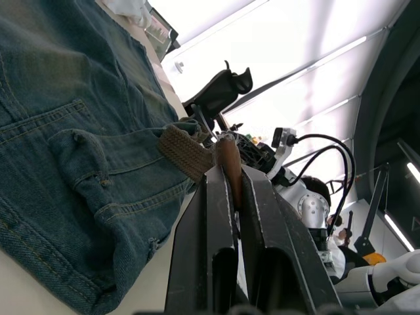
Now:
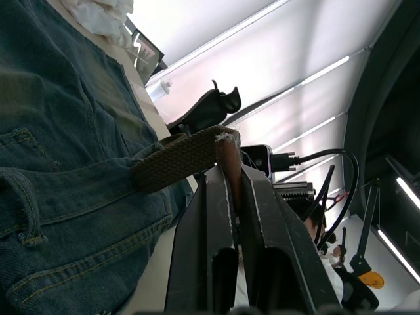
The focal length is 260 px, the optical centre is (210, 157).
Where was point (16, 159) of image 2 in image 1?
[79, 124]
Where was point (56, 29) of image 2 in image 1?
[89, 11]
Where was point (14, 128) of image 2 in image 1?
[73, 99]
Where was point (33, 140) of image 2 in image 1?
[87, 109]
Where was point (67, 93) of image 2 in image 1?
[106, 70]
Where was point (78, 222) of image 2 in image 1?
[126, 176]
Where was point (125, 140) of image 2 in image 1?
[151, 115]
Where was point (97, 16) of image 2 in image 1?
out of view
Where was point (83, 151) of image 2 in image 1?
[122, 121]
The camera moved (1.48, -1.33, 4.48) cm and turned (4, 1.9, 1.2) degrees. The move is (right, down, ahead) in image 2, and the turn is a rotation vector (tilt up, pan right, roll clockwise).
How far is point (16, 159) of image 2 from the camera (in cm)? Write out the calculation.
Match in image 1: (79, 124)
Lens distortion: small
Corrected for the turn = (79, 124) rotated by (-4, -1.9, -1.2) degrees = (68, 145)
Shift in x = 68 - 16 = 52 px
Pixels from centre = 68 - 210 = -142 px
Depth = (focal length × move right - pixels from centre × move ahead) / shift = (260 × 1.48 - (-142) × 4.48) / 52 = (384.8 - (-636.16)) / 52 = 1020.96 / 52 = 19.6 cm
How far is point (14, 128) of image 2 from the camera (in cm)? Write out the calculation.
Match in image 1: (73, 99)
Lens distortion: small
Corrected for the turn = (73, 99) rotated by (-4, -1.9, -1.2) degrees = (63, 120)
Shift in x = 63 - 14 = 49 px
Pixels from centre = 63 - 210 = -147 px
Depth = (focal length × move right - pixels from centre × move ahead) / shift = (260 × 1.48 - (-147) × 4.48) / 49 = (384.8 - (-658.56)) / 49 = 1043.36 / 49 = 21.3 cm
